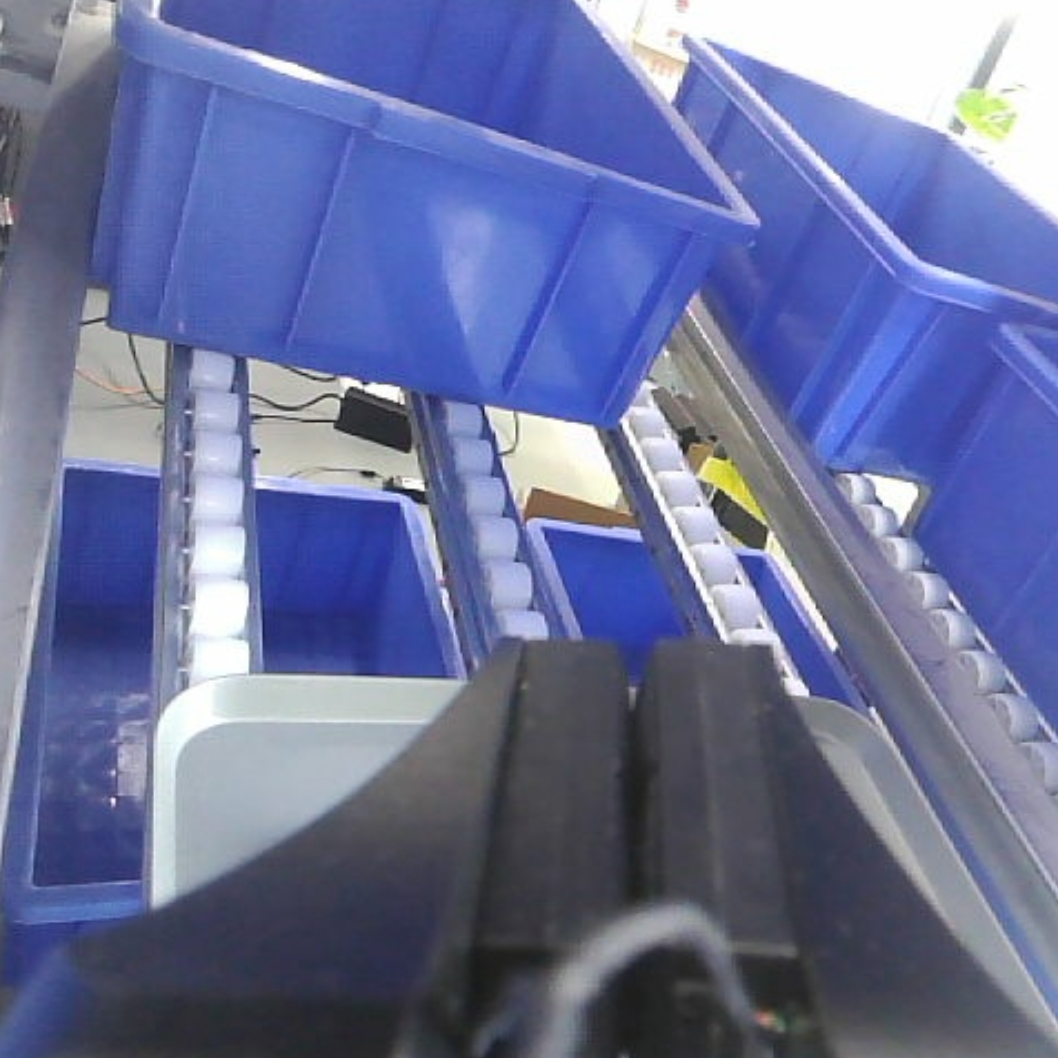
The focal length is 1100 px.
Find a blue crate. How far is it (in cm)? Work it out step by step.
Position in the image: (430, 194)
Opposite edges: (114, 131), (748, 237)
Apparent size = √((748 - 114)² + (237 - 131)²) = 643 px
Physical size ≈ 33.1 cm
Distance from the camera = focal length · physical size / apparent size = 1100 · 33.1 / 643 = 56.6 cm
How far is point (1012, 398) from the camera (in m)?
0.716
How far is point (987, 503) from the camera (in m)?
0.725
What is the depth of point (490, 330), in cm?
65.4
